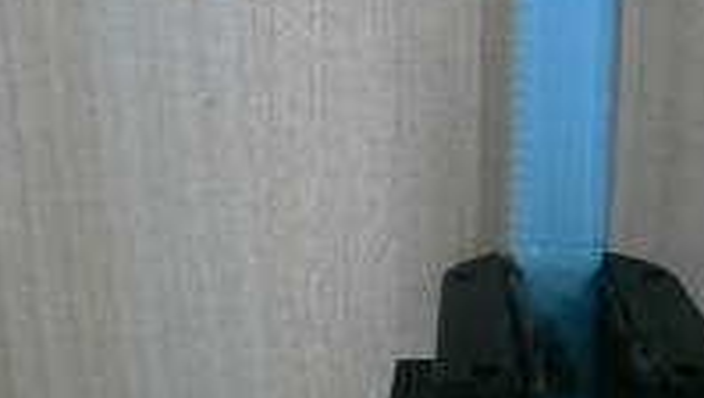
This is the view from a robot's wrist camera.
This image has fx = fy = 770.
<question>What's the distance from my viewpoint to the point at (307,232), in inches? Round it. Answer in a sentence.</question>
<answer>Relative to the camera, the point at (307,232) sits at a depth of 5 in.</answer>
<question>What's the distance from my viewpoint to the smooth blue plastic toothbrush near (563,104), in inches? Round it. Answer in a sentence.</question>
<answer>Relative to the camera, the smooth blue plastic toothbrush near (563,104) sits at a depth of 3 in.</answer>
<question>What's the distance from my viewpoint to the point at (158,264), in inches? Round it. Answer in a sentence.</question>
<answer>Relative to the camera, the point at (158,264) sits at a depth of 5 in.</answer>
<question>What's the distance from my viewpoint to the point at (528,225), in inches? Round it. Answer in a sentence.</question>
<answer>Relative to the camera, the point at (528,225) sits at a depth of 3 in.</answer>
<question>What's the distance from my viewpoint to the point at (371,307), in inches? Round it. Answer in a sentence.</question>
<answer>Relative to the camera, the point at (371,307) sits at a depth of 5 in.</answer>
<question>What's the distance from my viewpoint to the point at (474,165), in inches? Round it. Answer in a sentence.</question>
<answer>Relative to the camera, the point at (474,165) sits at a depth of 4 in.</answer>
